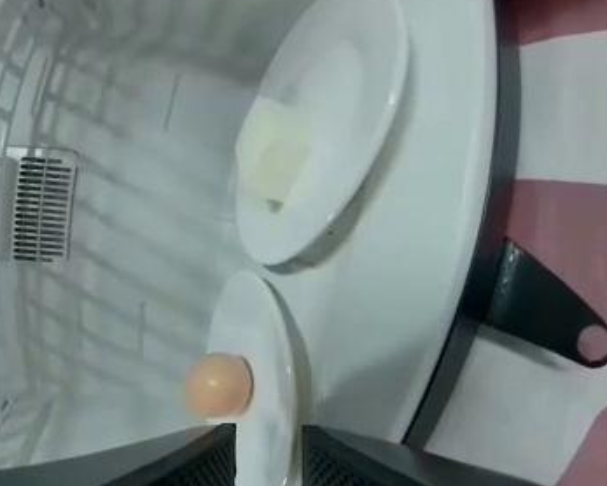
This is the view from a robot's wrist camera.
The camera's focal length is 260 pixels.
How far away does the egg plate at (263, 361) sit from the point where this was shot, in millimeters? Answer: The egg plate at (263, 361) sits about 136 millimeters away.
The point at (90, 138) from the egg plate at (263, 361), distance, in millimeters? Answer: Estimated: 227 millimeters.
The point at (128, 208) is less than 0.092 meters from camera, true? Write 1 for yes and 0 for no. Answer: 0
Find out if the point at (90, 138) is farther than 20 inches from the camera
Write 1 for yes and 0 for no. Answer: 0
